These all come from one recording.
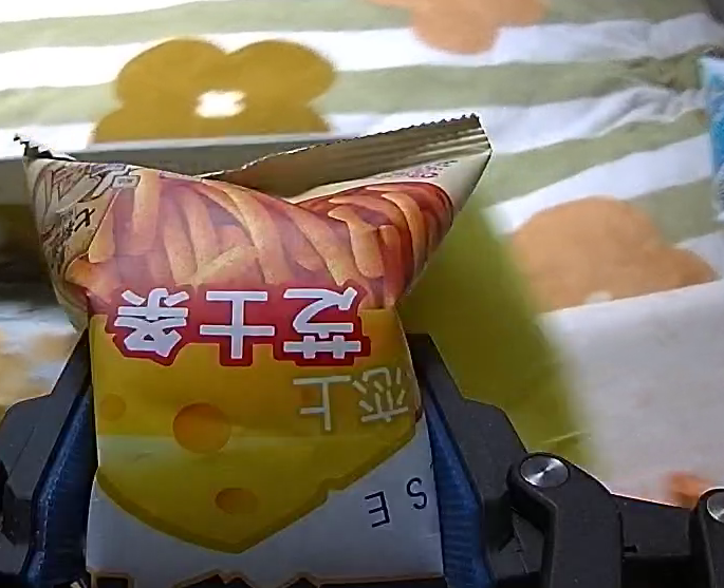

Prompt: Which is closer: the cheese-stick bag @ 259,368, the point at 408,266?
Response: The cheese-stick bag @ 259,368

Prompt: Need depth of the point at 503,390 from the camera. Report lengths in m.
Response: 0.29 m

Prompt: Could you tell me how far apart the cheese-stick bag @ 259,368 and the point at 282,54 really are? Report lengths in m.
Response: 0.77 m

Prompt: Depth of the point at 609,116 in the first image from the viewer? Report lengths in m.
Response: 0.81 m

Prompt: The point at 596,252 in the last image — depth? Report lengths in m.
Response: 0.64 m

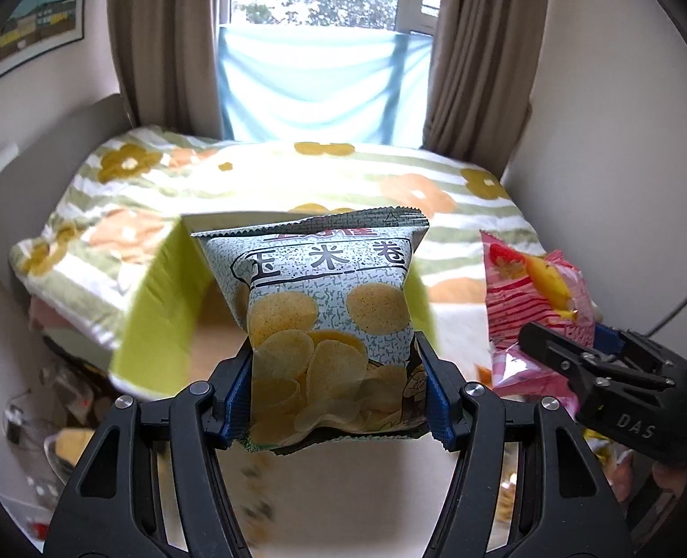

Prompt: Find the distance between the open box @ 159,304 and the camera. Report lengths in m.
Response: 0.29 m

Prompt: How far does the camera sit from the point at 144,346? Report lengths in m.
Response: 0.24 m

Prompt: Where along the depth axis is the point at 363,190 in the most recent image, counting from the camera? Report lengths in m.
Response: 1.00 m

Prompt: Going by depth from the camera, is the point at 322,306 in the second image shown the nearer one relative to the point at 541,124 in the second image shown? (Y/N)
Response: Y

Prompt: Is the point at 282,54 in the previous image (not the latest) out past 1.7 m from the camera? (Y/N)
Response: N

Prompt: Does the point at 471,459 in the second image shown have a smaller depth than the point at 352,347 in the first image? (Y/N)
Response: Y

